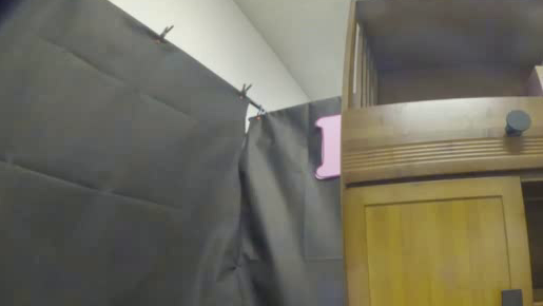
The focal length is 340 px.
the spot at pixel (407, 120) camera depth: 0.54 m
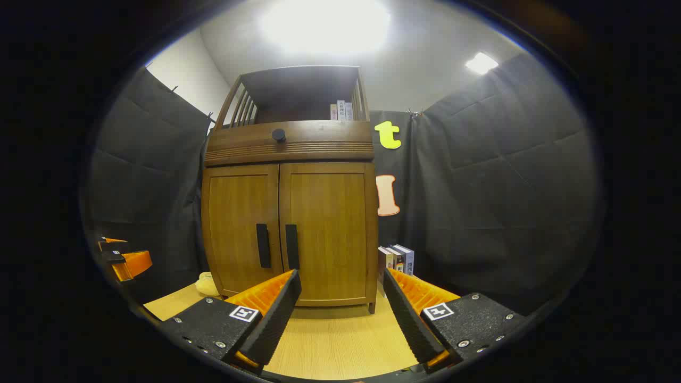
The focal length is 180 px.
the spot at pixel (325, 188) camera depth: 0.47 m
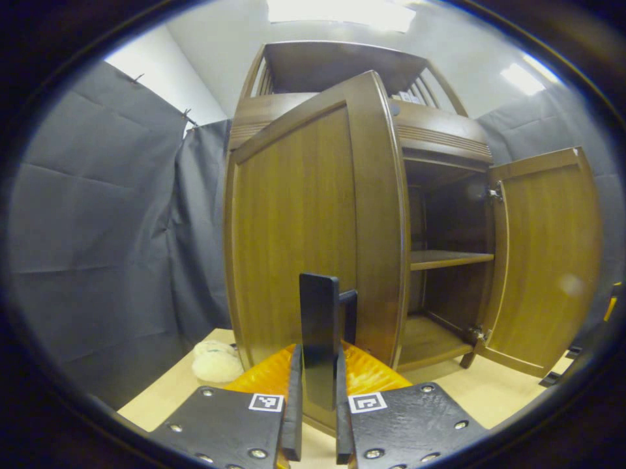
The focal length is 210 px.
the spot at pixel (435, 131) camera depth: 0.35 m
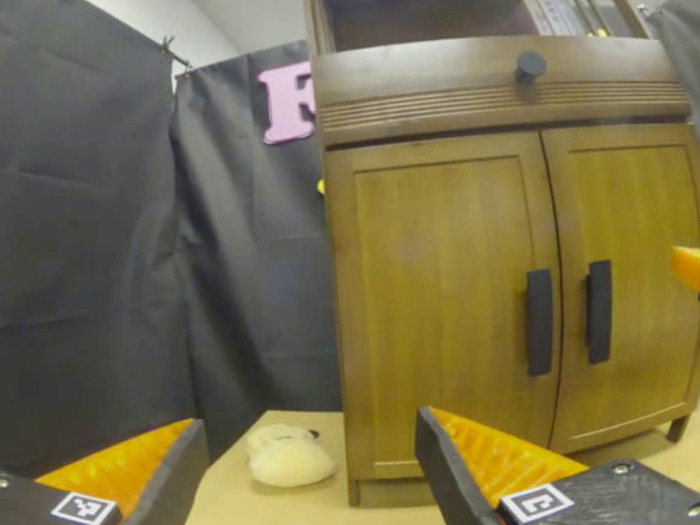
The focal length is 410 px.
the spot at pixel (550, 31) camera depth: 0.63 m
